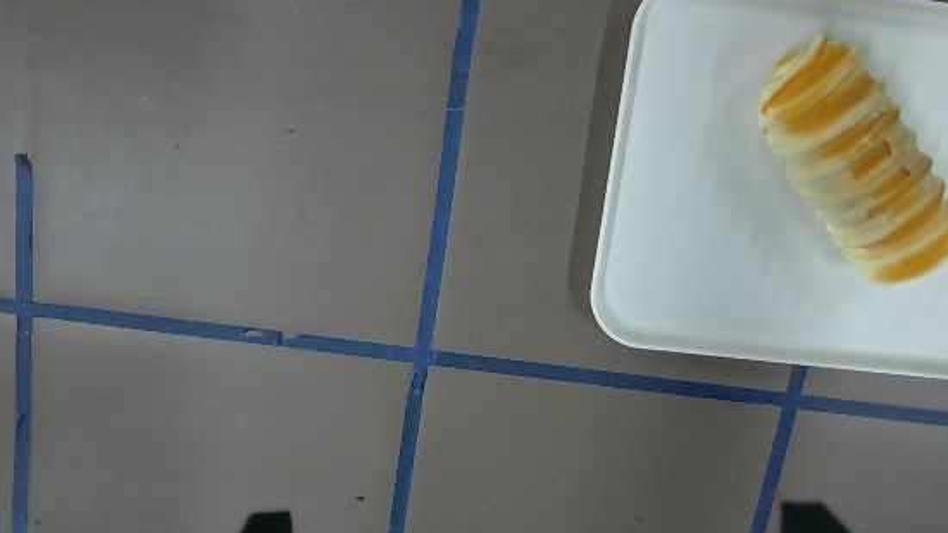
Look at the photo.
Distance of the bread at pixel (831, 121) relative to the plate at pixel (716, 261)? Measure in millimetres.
106 mm
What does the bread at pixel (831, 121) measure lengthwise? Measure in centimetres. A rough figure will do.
15 cm
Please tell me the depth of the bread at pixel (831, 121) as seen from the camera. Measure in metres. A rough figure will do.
0.43 m
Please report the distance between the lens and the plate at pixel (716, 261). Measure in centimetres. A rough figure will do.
49 cm
